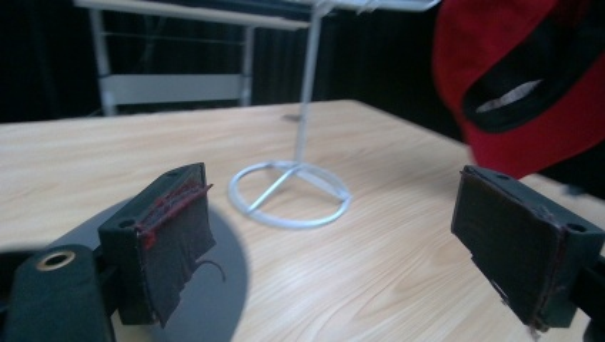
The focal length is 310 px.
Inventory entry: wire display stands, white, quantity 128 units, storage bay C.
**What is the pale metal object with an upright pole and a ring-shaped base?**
A metal stand

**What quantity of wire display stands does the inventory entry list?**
128 units

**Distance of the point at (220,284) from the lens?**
22.1 cm

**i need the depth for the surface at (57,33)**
140.9 cm

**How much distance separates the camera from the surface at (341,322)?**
22.0 cm

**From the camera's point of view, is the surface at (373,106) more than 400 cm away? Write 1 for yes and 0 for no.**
0

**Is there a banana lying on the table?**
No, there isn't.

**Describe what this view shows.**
Two dark gripper fingers with frayed reddish edges frame a light wooden table. A pale metal stand with a round wire base stands on the table, and a red and black item is at the upper right. The background is dark, with a pale frame behind the table.

